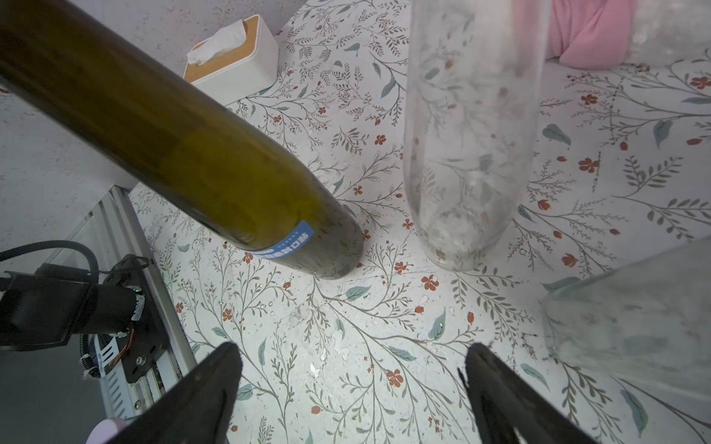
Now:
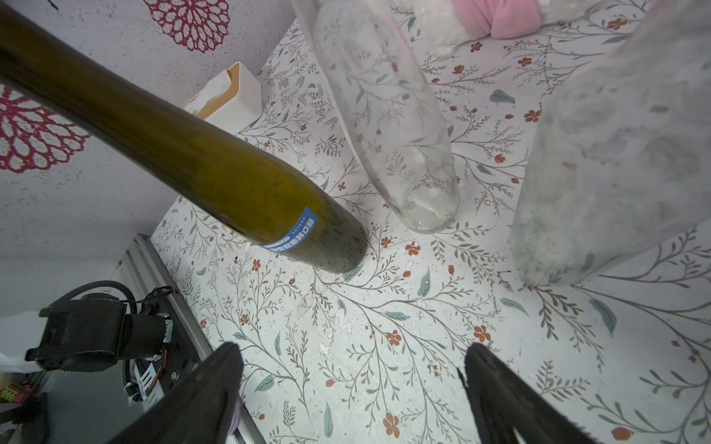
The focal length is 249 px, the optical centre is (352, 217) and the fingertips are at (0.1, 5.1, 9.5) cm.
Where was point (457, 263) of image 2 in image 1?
[478, 311]
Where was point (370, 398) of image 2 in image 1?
[359, 438]
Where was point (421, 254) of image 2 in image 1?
[438, 291]
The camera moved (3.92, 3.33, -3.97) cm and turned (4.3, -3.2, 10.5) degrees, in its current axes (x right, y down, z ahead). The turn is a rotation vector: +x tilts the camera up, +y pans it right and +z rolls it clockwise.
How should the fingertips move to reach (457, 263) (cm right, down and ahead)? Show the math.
Same point in image 1: (478, 311)
Lens distortion: small
Without the rotation = (478, 311) rotated by (-4.3, 3.2, -10.5) degrees = (518, 309)
Parallax in x = 518 - 457 = 61 px
Pixels from centre = 518 - 352 = 166 px
Depth = (focal length × move right - pixels from centre × move ahead) / parallax = (249 × 3.92 - 166 × (-3.97)) / 61 = (976.08 - (-659.02)) / 61 = 1635.1 / 61 = 26.8 cm
Right of the camera ≈ 11.4 cm
Down from the camera ≈ 4.6 cm
From the fingertips = (right, down, depth) - fingertips = (11.4, 4.6, 26.8) - (0.1, 5.1, 9.5) = (11.3, -0.5, 17.3) cm
Between the fingers? no
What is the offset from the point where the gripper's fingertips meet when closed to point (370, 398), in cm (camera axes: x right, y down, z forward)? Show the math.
Same point in image 1: (359, 438)
Lens distortion: small
Without the rotation = (359, 438) rotated by (-4.3, 3.2, -10.5) degrees = (419, 469)
Parallax in y = 469 - 398 = 71 px
Pixels from centre = 469 - 217 = 252 px
Depth = (focal length × move down - pixels from centre × move ahead) / parallax = (249 × 3.33 - 252 × (-3.97)) / 71 = (829.17 - (-1000.44)) / 71 = 1829.61 / 71 = 25.8 cm
Right of the camera ≈ 1.9 cm
Down from the camera ≈ 17.6 cm
From the fingertips = (right, down, depth) - fingertips = (1.9, 17.6, 25.8) - (0.1, 5.1, 9.5) = (1.8, 12.5, 16.3) cm
Between the fingers? no
